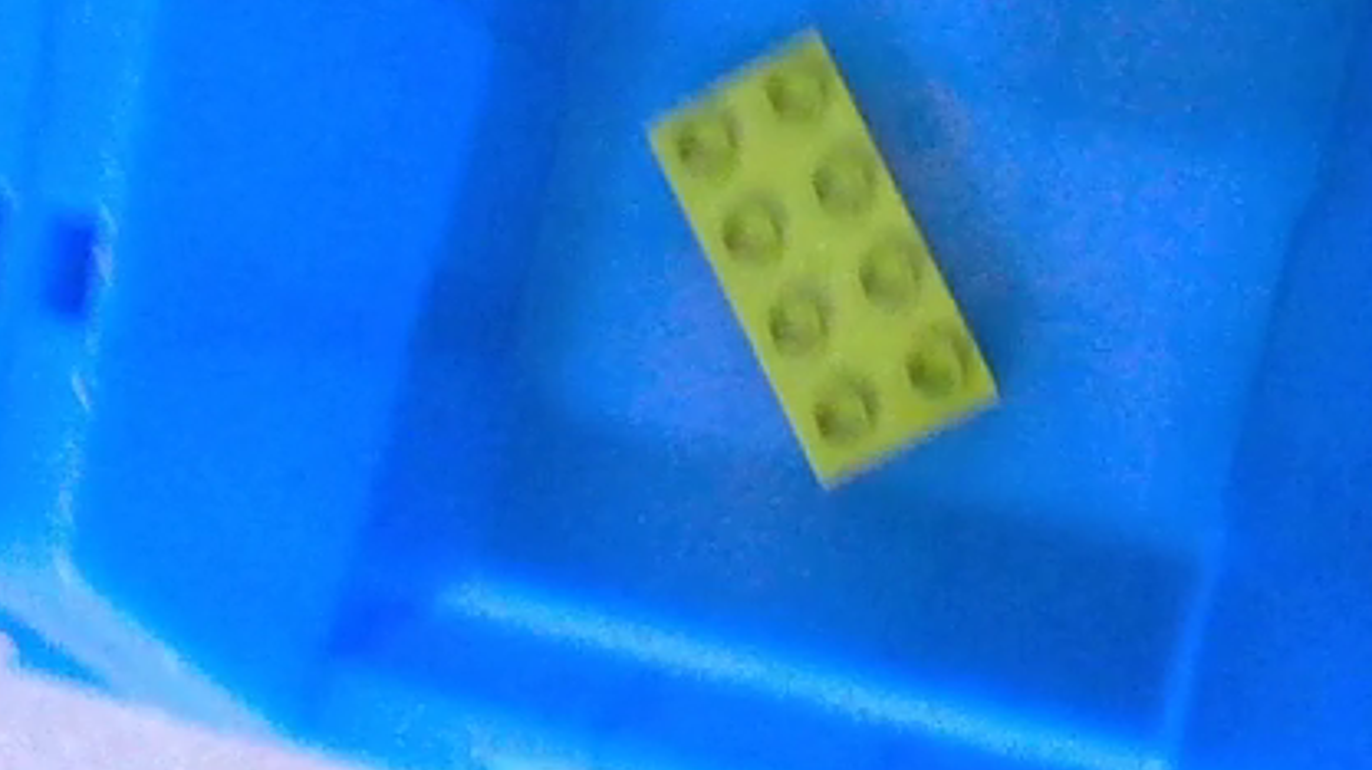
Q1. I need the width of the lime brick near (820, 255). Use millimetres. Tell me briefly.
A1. Close to 31 millimeters.

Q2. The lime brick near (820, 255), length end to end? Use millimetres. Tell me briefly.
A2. I'd put the lime brick near (820, 255) at 66 millimeters.

